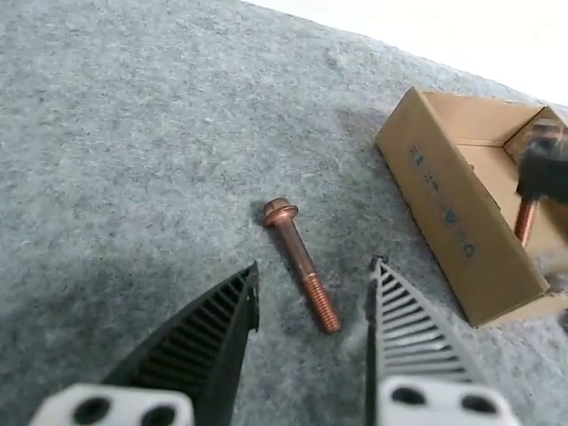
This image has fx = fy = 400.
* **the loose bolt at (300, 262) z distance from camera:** 0.217 m
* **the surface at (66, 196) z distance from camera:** 0.205 m
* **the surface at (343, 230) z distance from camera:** 0.254 m
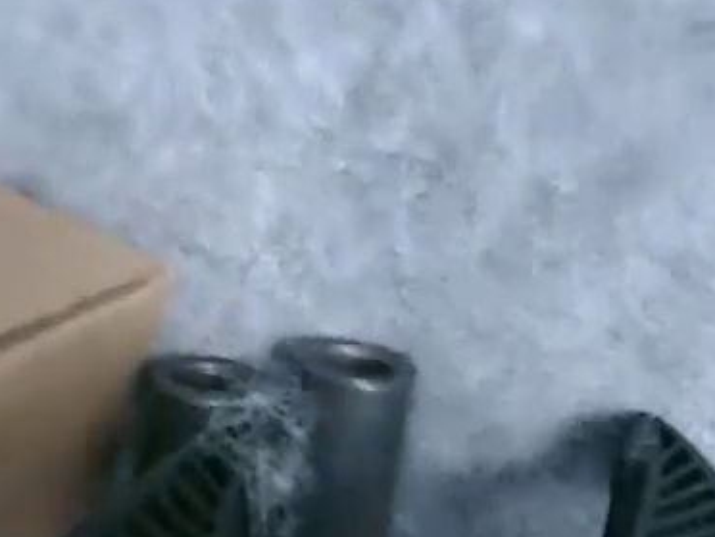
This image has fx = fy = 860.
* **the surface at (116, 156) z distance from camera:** 0.145 m
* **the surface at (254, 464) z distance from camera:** 0.115 m
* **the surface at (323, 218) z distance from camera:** 0.137 m
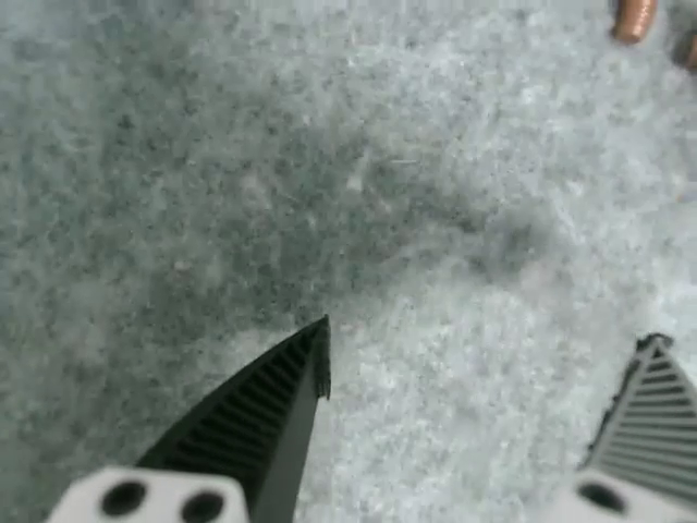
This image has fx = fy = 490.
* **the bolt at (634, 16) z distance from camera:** 0.146 m
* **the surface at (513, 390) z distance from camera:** 0.146 m
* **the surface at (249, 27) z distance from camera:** 0.131 m
